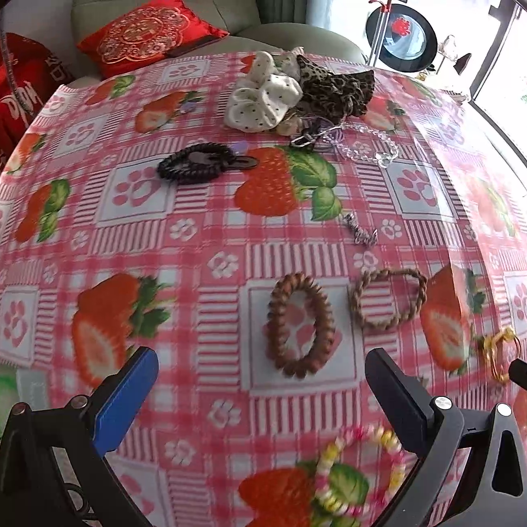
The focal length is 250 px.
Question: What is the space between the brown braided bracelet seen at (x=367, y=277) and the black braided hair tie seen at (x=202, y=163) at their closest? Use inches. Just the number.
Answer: 5.0

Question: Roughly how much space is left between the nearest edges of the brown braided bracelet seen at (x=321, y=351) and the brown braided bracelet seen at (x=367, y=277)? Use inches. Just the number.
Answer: 0.7

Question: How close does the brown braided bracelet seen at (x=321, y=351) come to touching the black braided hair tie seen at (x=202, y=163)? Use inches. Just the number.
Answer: 3.9

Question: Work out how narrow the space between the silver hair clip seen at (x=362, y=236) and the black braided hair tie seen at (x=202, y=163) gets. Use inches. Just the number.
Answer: 3.7

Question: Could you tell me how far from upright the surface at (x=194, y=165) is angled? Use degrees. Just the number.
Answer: 83

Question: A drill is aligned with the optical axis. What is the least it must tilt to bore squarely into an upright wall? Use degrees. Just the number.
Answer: 68

